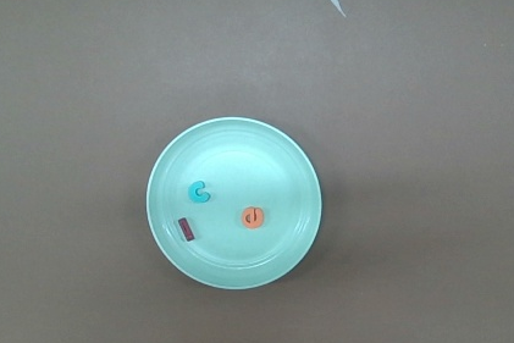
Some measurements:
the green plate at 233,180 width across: 19.7 centimetres.
